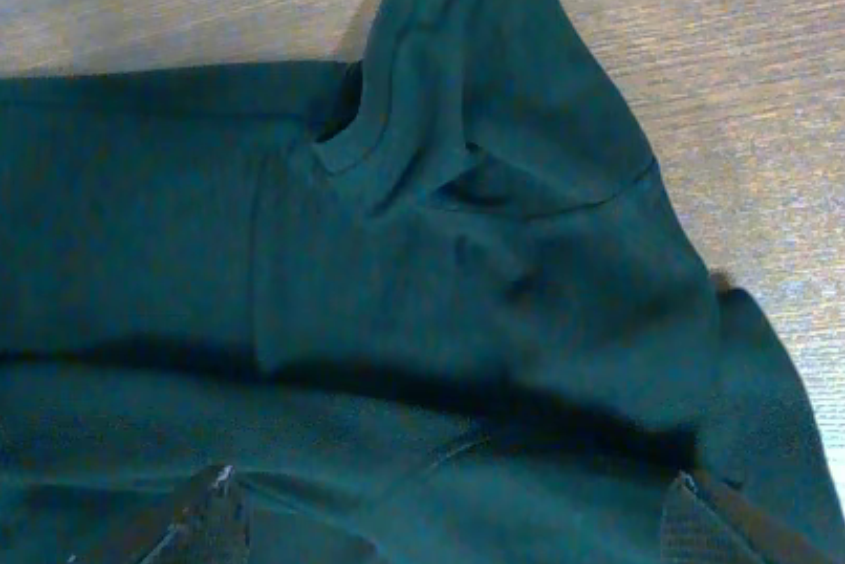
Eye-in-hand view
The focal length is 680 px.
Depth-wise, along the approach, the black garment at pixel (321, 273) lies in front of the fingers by 23.8 centimetres.
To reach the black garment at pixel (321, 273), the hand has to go left.
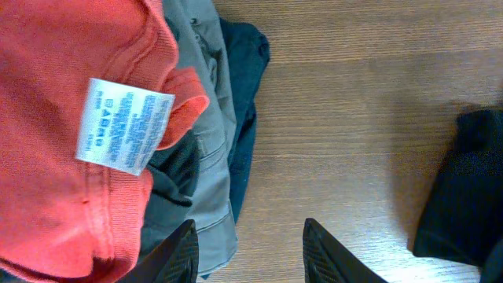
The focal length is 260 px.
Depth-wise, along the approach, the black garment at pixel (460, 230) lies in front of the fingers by 13.1 centimetres.
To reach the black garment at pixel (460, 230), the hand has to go right.
